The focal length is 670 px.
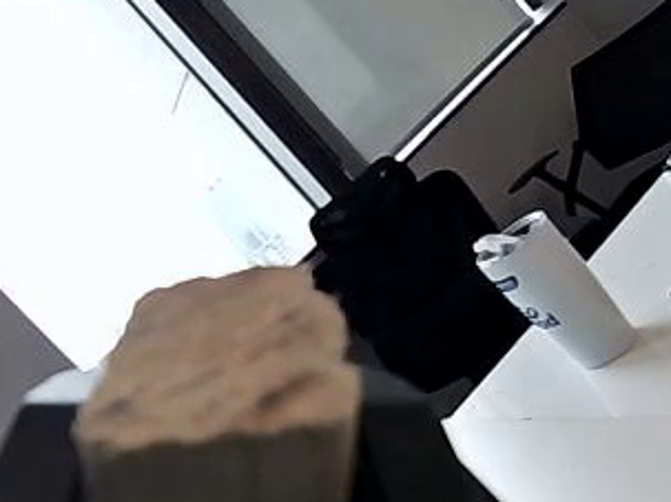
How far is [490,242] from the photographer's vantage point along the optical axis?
78.8 cm

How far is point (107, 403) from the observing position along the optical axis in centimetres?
6.2

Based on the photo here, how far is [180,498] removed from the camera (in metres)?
0.060

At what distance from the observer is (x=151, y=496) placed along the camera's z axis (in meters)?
0.060

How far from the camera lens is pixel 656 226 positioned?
40.65 inches

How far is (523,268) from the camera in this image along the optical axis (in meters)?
0.775

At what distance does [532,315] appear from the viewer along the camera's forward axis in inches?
31.44

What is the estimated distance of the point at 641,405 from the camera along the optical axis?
68.0 centimetres
